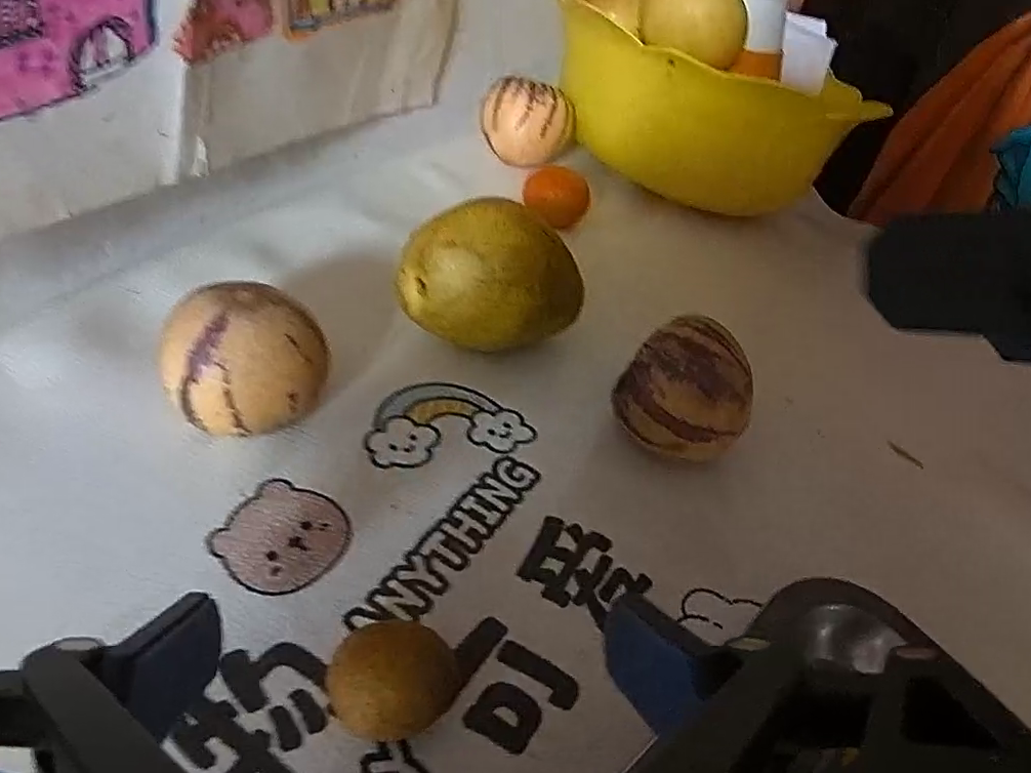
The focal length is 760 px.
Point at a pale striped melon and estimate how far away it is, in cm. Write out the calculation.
Location: (244, 358)
Edges: (157, 365), (329, 352)
Span in the image = sqrt((329 - 157)^2 + (365 - 352)^2) = 172 px
Physical span: about 5.1 cm
Distance from the camera = focal length * physical span / span in the image = 760 * 5.1 / 172 = 22.5 cm
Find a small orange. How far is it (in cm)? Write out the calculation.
Location: (557, 194)
Edges: (532, 172), (584, 215)
Span in the image = sqrt((584 - 532)^2 + (215 - 172)^2) = 67 px
Physical span: about 3.4 cm
Distance from the camera = focal length * physical span / span in the image = 760 * 3.4 / 67 = 38.6 cm
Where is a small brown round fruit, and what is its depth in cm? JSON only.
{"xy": [393, 681], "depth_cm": 15.4}
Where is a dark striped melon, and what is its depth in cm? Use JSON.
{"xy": [685, 389], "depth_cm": 22.7}
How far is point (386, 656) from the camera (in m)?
0.157
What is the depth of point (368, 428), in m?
0.240
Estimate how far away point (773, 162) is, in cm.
36.5
